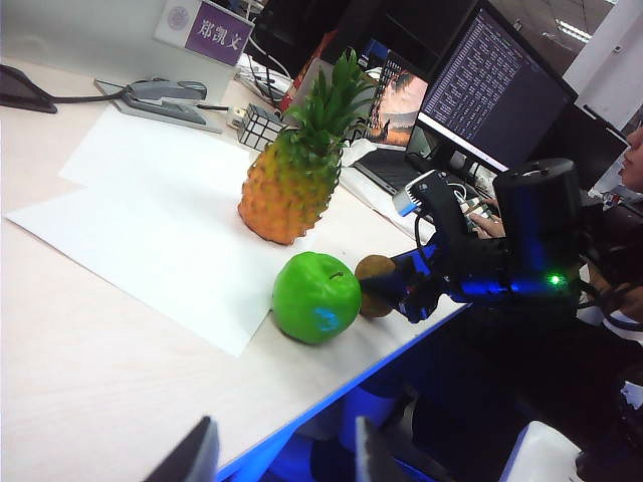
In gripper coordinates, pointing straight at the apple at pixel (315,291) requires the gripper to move down.
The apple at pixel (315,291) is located 29 cm from the end effector's fingertips.
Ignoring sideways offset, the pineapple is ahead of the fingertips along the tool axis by 40 cm.
